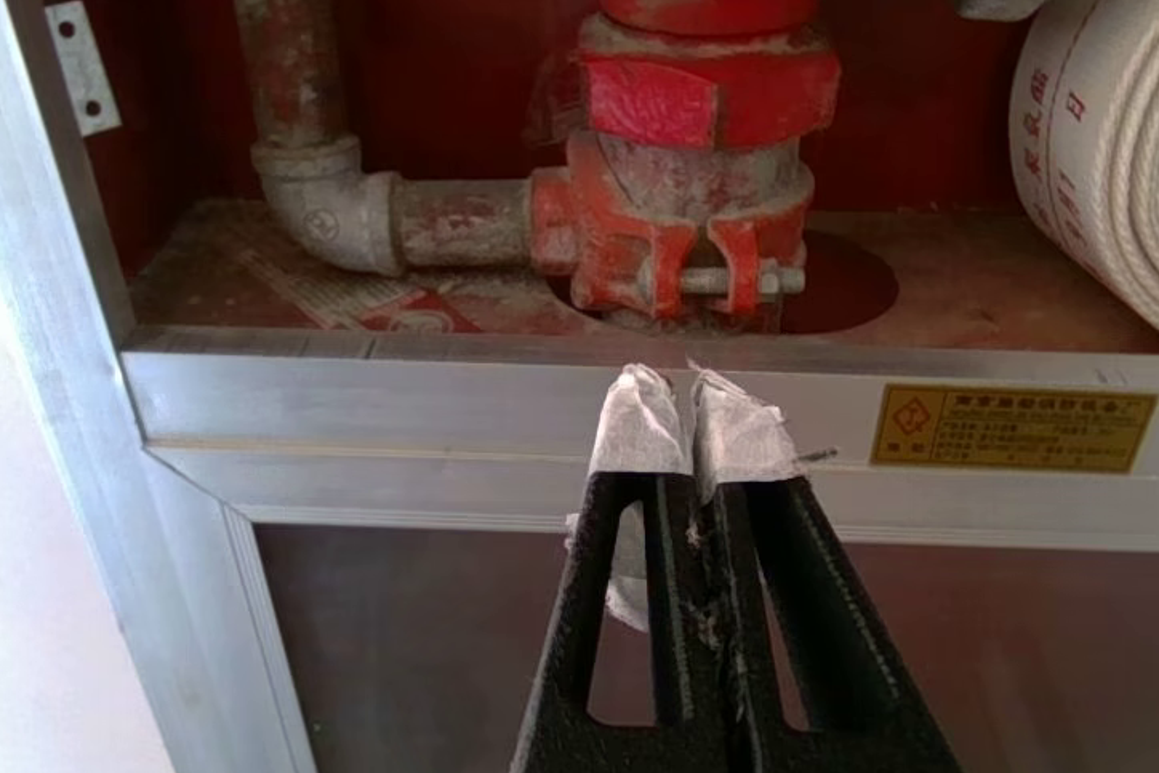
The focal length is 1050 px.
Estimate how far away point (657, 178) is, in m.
0.374
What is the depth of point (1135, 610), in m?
0.420
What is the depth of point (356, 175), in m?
0.411
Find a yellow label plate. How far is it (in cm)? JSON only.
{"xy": [1012, 428], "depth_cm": 36.8}
